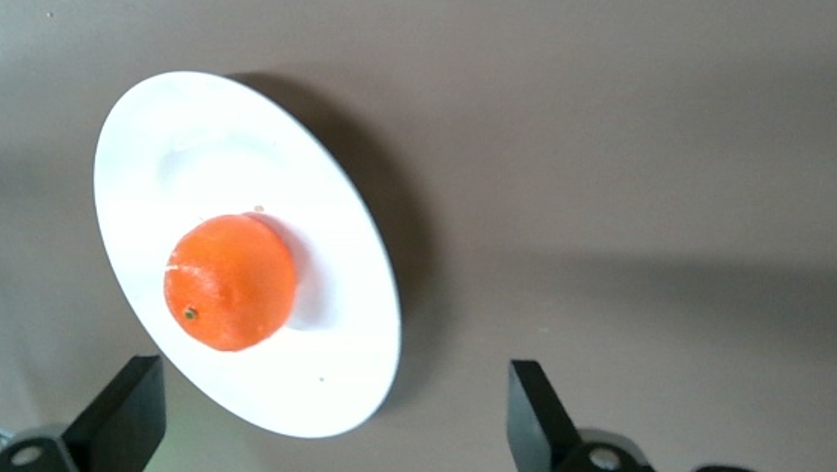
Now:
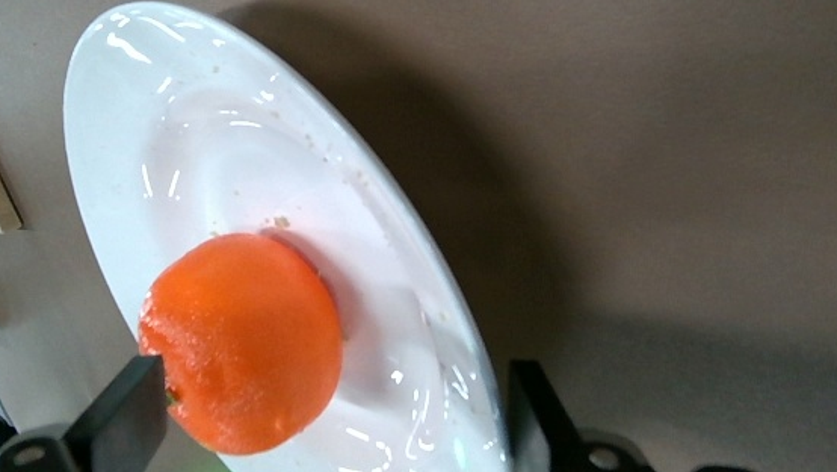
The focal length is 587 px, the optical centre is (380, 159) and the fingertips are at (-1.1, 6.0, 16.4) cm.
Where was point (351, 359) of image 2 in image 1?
[300, 294]
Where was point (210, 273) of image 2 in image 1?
[221, 236]
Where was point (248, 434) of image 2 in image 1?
[242, 334]
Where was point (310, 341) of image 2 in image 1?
[281, 280]
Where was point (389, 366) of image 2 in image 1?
[325, 298]
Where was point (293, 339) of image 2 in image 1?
[272, 278]
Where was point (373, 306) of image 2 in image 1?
[319, 260]
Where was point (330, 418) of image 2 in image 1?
[282, 333]
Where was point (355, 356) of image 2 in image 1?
[303, 293]
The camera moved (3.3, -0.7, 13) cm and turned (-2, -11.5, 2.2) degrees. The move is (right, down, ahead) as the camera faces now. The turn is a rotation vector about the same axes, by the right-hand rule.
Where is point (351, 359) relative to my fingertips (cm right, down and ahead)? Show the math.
Same point in image 1: (300, 294)
Lens distortion: small
Corrected for the turn = (300, 294) rotated by (2, 11.5, -2.2) degrees = (423, 272)
Shift in y = 272 - 359 = -87 px
Pixels from centre = 272 - 159 = 113 px
Depth = (focal length * move down - pixels from centre * move ahead) / shift = (587 * (-0.7) - 113 * 13) / (-87) = (-410.9 - 1469) / (-87) = -1879.9 / (-87) = 21.6 cm
Right of the camera = (x - centre x) * depth / focal length = (351 - 380) * 21.6 / 587 = -1.1 cm
Down from the camera = (y - centre y) * depth / focal length = (359 - 159) * 21.6 / 587 = 7.4 cm
Offset = (right, down, depth) - fingertips = (-1.1, 7.4, 21.6) - (-1.1, 6.0, 16.4) = (0.0, 1.4, 5.2) cm
Is that point where the fingertips would close? no
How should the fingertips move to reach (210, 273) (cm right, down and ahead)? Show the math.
Same point in image 1: (221, 236)
Lens distortion: small
Corrected for the turn = (221, 236) rotated by (2, 11.5, -2.2) degrees = (345, 217)
Shift in x = 345 - 210 = 135 px
Pixels from centre = 345 - 380 = -35 px
Depth = (focal length * move right - pixels from centre * move ahead) / shift = (587 * 3.3 - (-35) * 13) / 135 = (1937.1 - (-455)) / 135 = 2392.1 / 135 = 17.7 cm
Right of the camera = (x - centre x) * depth / focal length = (210 - 380) * 17.7 / 587 = -5.1 cm
Down from the camera = (y - centre y) * depth / focal length = (273 - 159) * 17.7 / 587 = 3.4 cm
Offset = (right, down, depth) - fingertips = (-5.1, 3.4, 17.7) - (-1.1, 6.0, 16.4) = (-4.0, -2.6, 1.3) cm
Is that point where the fingertips would close? no
